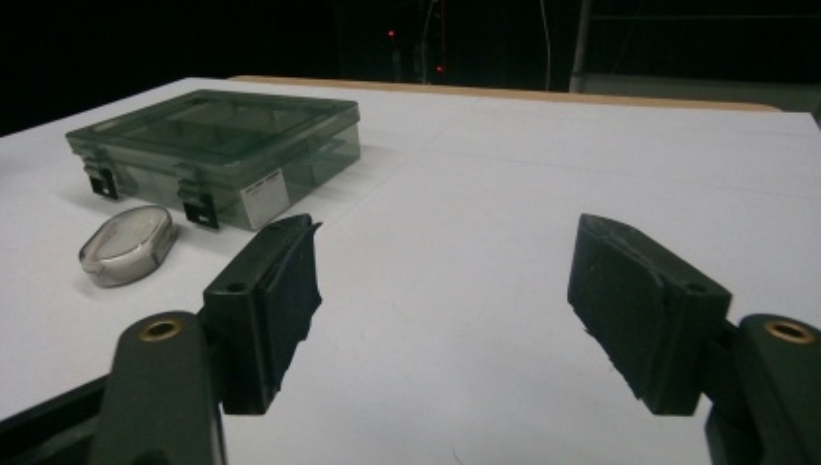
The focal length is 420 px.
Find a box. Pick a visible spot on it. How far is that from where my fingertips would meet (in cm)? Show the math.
Where the fingertips would meet: pixel (442, 256), depth: about 11.2 cm
Box: pixel (217, 154), depth: about 26.2 cm
Forward = object depth - fingertip depth = 26.2 - 11.2 = 15.0 cm
Right of the fingertips: about -12.8 cm
Down from the fingertips: about -5.5 cm
Total distance = sqrt(forward^2 + right^2 + down^2) = sqrt(15.0^2 + (-12.8)^2 + (-5.5)^2) = 20.5 cm
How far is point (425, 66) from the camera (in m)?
1.824
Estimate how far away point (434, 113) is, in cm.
43.7
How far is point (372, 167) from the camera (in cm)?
33.9
